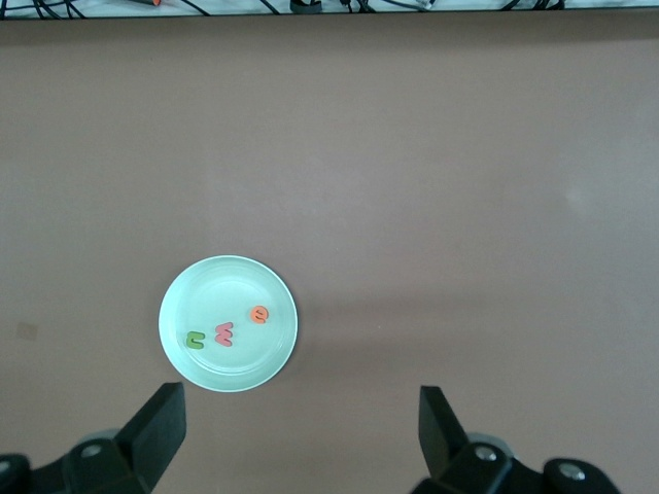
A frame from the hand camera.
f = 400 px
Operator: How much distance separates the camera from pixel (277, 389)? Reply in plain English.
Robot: The depth is 59.7 cm.
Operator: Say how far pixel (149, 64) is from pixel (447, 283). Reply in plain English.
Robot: Just about 55.0 cm.
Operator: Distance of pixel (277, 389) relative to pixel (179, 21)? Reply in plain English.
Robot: About 56.8 cm.
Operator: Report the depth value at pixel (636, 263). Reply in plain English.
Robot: The camera is 60.1 cm from pixel (636, 263).
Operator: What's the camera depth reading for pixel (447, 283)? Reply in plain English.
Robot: Close to 59.8 cm.
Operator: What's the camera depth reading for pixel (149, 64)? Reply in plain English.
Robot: Approximately 58.6 cm.
